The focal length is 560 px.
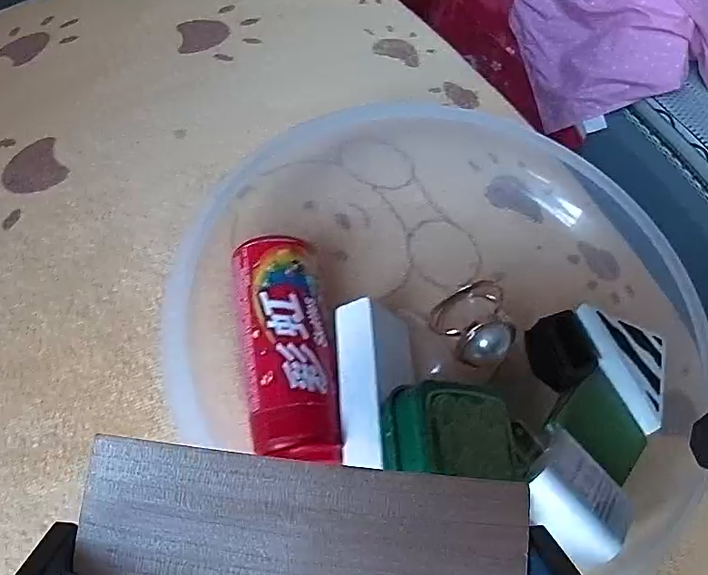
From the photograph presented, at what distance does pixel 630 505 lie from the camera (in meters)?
0.18

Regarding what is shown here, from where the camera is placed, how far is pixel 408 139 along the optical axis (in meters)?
0.28

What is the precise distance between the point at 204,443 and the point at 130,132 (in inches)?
7.54

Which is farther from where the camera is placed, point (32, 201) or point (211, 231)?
point (32, 201)

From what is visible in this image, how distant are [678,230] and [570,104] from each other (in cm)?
33.5

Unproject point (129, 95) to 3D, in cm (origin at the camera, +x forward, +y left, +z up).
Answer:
(29.6, 12.7, 11.6)

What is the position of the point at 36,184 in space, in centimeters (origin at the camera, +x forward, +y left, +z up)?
(25.5, 16.2, 5.9)

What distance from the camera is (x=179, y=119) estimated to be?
11.32 inches

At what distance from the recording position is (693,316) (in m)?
0.22

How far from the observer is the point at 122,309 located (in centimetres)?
22.2

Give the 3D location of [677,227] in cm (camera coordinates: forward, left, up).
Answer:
(98.0, -64.2, 14.1)

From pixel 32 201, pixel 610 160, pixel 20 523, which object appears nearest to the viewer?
pixel 20 523

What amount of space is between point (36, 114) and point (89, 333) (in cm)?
16.1

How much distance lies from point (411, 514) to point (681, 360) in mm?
211

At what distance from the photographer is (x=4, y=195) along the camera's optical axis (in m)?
0.25

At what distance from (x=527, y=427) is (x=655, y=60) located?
39.99 inches

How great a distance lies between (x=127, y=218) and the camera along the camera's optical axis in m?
0.25

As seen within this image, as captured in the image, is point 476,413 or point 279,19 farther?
point 279,19

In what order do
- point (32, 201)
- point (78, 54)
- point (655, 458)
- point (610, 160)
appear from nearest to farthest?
point (655, 458) → point (32, 201) → point (78, 54) → point (610, 160)

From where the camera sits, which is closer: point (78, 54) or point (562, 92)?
point (78, 54)

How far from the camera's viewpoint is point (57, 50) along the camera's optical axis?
12.61 inches

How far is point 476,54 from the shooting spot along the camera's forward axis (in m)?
1.29

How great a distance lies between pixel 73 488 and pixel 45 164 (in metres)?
0.18
